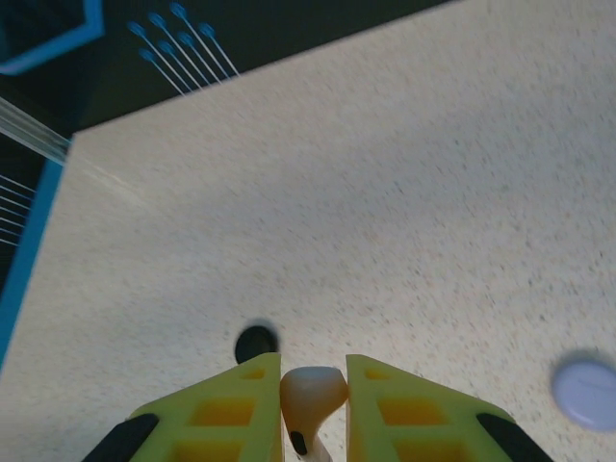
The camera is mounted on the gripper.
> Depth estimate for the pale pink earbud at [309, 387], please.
The depth is 3.4 inches.
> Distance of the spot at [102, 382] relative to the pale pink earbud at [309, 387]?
Estimated: 19.4 inches.
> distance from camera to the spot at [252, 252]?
About 18.1 inches.
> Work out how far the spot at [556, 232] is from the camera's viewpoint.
Close to 13.3 inches.
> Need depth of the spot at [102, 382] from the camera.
About 18.7 inches.
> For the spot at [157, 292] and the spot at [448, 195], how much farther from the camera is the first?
The spot at [157, 292] is farther by 4.1 inches.
